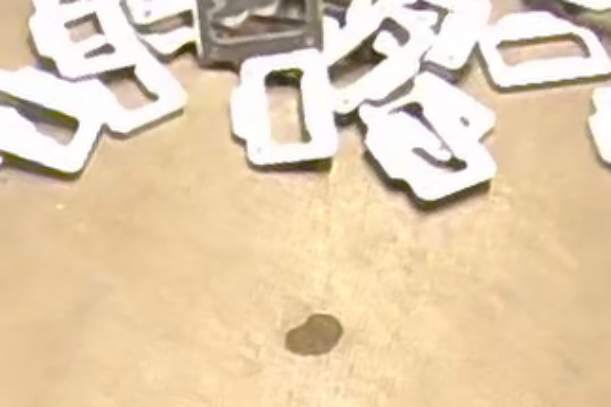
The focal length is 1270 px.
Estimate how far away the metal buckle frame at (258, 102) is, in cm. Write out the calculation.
Opposite edges: (282, 53), (282, 166)
Actual size: about 4.4 cm
Size in the image = 166 - 53 = 113 px
Distance = focal length * actual size / size in the image = 1270 * 4.4 / 113 = 49.5 cm
